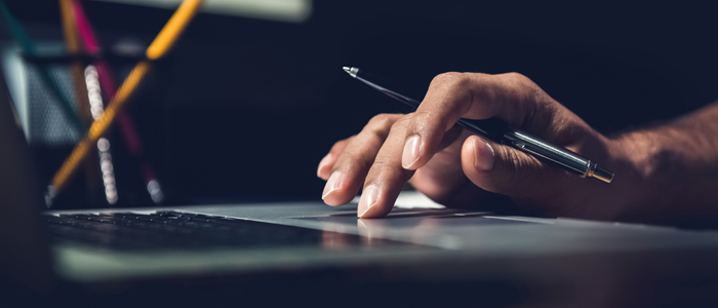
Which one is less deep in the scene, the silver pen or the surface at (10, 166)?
surface at (10, 166)
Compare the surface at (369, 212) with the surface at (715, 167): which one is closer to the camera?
surface at (369, 212)
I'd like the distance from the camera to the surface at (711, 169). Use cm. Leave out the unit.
53.2
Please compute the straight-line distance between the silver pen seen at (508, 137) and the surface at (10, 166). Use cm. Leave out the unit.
23.1
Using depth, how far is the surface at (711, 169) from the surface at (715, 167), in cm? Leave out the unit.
0.7
